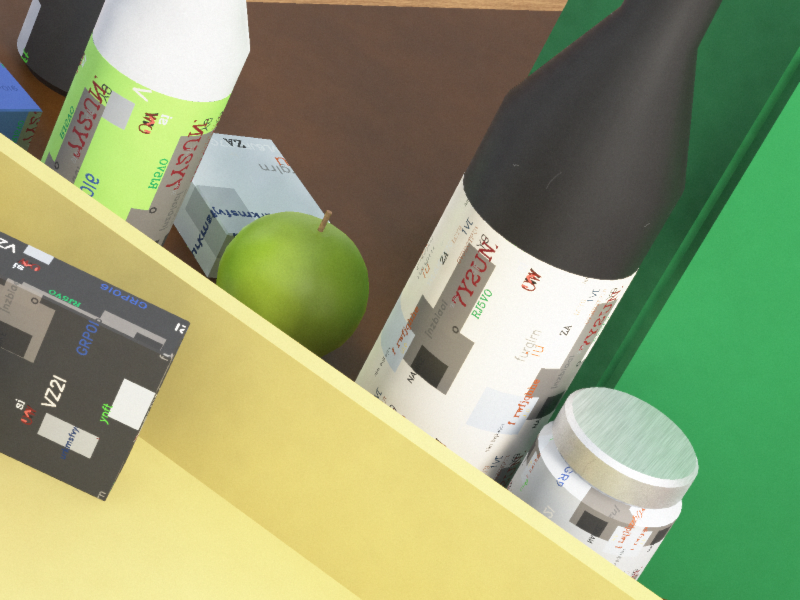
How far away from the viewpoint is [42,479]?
2.484 ft

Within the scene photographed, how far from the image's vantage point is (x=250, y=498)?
0.789m

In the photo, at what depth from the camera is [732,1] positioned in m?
0.820

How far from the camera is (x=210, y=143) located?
98.0cm

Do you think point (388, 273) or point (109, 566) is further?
point (388, 273)

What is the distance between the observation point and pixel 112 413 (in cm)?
74.2

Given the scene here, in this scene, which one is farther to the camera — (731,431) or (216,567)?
(731,431)

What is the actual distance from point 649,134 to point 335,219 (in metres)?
0.328

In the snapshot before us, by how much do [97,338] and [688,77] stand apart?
0.766 ft

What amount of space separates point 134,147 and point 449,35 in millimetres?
505

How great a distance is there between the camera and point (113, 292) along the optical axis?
74.6 centimetres

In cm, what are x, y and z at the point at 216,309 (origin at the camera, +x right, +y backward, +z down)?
(-7.0, -77.0, 0.4)

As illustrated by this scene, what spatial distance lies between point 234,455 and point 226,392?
0.026m

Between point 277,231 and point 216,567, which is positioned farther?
point 277,231

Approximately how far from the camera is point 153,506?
772mm

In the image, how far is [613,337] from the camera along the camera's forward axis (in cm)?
82.2

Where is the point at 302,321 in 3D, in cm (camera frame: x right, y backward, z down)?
(-4.2, -86.3, 0.9)
